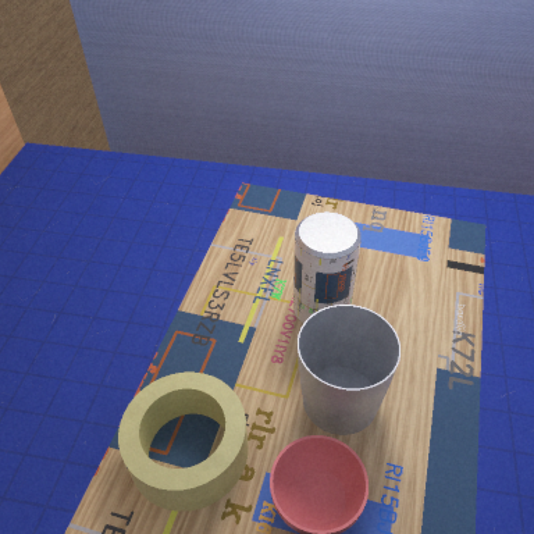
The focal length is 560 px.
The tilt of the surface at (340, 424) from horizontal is 85 deg.
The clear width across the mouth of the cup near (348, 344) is 3.5 inches.
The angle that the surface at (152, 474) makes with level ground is 0 deg.
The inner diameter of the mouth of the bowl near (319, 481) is 3.1 inches.
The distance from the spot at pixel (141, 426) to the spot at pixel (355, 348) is 8.6 inches.
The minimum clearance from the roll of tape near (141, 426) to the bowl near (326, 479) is 1.2 inches.
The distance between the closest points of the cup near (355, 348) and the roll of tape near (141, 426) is 2.3 inches.
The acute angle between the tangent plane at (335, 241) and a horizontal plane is 0 deg.
